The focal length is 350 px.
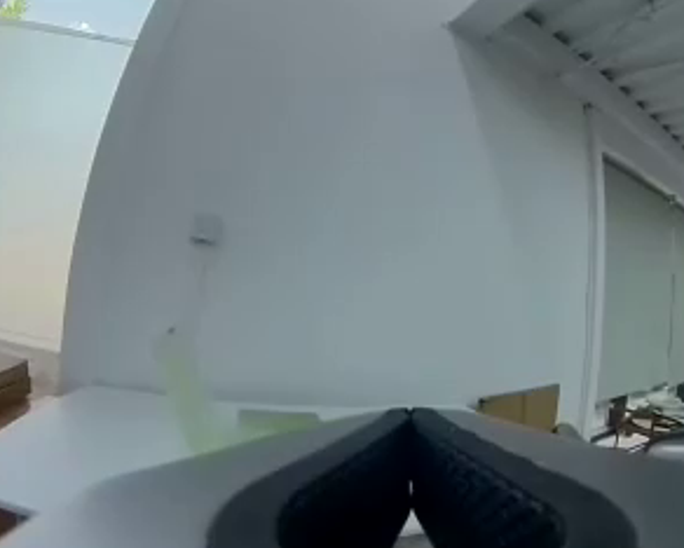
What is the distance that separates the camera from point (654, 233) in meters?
2.325

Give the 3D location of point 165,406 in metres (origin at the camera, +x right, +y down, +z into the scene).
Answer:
(-0.483, 0.358, 0.918)

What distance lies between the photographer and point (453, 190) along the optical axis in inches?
53.37

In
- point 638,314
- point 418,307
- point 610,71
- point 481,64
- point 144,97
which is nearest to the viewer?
point 144,97

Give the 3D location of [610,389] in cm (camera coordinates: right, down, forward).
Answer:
(185.7, 88.3, 201.2)

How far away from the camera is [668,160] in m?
2.065

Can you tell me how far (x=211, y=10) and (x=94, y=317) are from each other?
1.063 meters

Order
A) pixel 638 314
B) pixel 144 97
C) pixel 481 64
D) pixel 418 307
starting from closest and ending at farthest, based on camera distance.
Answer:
1. pixel 144 97
2. pixel 418 307
3. pixel 481 64
4. pixel 638 314

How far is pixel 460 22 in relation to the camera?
4.496 ft

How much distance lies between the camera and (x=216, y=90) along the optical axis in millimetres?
1061

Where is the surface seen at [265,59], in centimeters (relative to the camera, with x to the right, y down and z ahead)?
(-28.9, -73.5, 110.9)

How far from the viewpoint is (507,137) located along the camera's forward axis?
58.10 inches

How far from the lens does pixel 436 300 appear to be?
131.8cm

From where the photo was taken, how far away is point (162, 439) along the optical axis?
72.9cm

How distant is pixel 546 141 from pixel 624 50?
860 millimetres

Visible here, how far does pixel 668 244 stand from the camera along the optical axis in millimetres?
2429

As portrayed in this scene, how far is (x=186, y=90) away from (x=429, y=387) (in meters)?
1.349

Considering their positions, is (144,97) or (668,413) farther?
(668,413)

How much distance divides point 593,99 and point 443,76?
1204mm

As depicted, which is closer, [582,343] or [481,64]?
[481,64]

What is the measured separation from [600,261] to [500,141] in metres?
0.978

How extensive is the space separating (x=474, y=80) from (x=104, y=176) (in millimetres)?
1524

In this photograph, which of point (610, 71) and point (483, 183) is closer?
point (483, 183)
